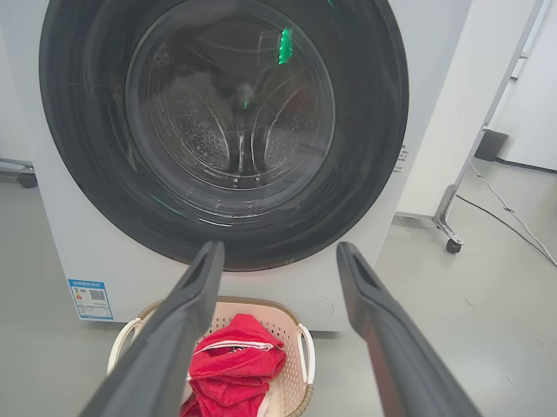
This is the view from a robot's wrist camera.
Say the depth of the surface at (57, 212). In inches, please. 17.9 inches.
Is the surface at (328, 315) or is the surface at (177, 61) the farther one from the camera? The surface at (328, 315).
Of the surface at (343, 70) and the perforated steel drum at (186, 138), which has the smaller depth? The surface at (343, 70).
